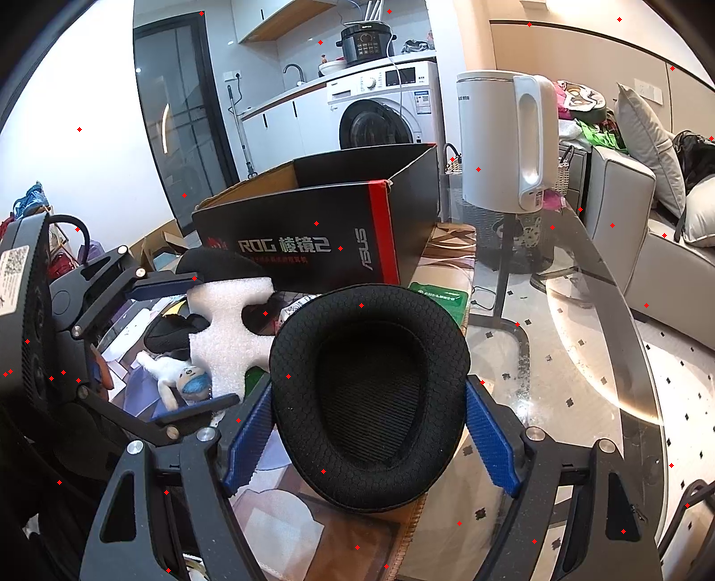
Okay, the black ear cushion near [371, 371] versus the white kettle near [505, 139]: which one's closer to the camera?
Of the black ear cushion near [371, 371] and the white kettle near [505, 139], the camera is closer to the black ear cushion.
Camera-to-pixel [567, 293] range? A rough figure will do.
The camera is separated from pixel [567, 293] by 24 centimetres.
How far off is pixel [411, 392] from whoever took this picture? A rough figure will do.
Looking through the camera, pixel [411, 392] is about 12 centimetres away.
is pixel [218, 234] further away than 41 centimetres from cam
no
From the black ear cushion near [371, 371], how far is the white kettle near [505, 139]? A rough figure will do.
The actual distance between the black ear cushion near [371, 371] and the white kettle near [505, 139] is close to 37 centimetres.
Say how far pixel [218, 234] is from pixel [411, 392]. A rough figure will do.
Pixel [411, 392] lies at a distance from pixel [218, 234] of about 26 centimetres.
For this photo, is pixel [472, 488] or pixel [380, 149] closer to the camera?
Of pixel [472, 488] and pixel [380, 149], the one in front from the camera's view is pixel [472, 488].
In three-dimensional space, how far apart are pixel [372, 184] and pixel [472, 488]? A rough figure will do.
Measured in 3D, the distance from pixel [372, 184] to pixel [472, 488] is 20 centimetres.
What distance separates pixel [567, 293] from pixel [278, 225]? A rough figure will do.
A string stretched from pixel [567, 293] to pixel [278, 225] would measure 29 centimetres.
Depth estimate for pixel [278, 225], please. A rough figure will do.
Pixel [278, 225] lies at roughly 22 centimetres from the camera.
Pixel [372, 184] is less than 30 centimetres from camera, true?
yes
